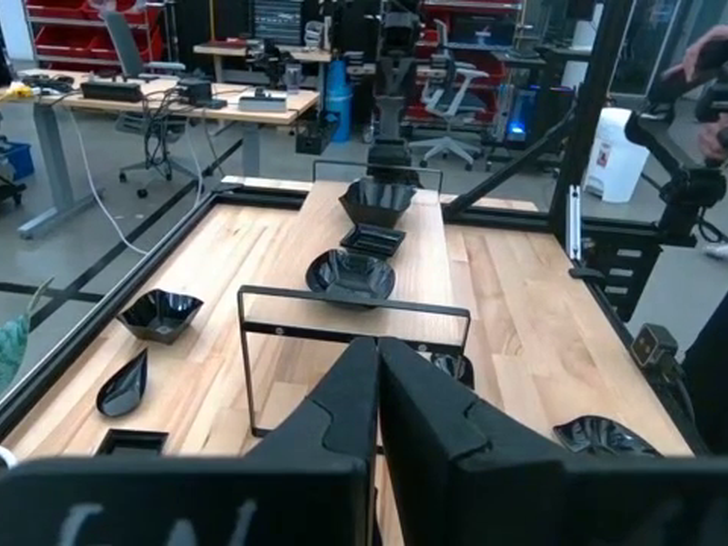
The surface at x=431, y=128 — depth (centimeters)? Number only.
421.3
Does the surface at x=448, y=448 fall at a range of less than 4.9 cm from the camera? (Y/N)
N
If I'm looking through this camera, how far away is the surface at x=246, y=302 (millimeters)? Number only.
460
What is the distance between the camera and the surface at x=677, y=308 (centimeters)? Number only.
247.7
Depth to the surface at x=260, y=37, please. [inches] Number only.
173.4
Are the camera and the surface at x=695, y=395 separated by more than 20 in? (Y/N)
Y
